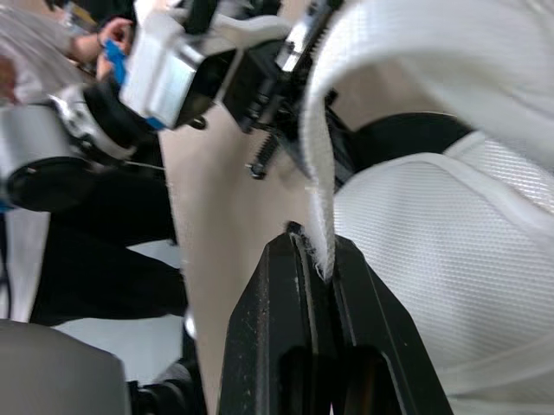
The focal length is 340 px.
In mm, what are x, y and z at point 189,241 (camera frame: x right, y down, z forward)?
(-86, 31, 330)

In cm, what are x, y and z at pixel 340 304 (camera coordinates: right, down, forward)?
(1.2, 1.8, 6.3)

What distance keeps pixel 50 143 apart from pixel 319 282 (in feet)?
0.822

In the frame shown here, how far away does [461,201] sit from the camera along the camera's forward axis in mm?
127

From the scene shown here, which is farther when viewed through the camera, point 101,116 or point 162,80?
point 101,116

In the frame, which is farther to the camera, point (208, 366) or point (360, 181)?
point (208, 366)

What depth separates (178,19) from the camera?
153 mm

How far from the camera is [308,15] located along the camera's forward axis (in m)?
0.172

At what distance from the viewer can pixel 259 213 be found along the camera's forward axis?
27.2 cm

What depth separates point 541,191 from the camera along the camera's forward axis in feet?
0.361

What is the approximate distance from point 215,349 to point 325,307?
0.731 feet

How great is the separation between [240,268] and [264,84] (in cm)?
14.5

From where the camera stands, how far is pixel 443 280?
119 mm

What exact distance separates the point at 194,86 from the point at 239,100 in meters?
0.034

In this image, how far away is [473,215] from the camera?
122 millimetres

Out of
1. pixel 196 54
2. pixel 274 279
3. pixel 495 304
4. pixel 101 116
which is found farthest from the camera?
pixel 101 116

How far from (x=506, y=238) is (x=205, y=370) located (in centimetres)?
23.2

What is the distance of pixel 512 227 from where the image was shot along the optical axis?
0.111m

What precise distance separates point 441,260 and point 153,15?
0.527ft

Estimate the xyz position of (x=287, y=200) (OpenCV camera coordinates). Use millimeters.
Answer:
(7, -7, 255)

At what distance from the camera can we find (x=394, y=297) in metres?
0.067

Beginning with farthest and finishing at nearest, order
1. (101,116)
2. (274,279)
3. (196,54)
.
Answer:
(101,116), (196,54), (274,279)

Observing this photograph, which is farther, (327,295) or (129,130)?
(129,130)
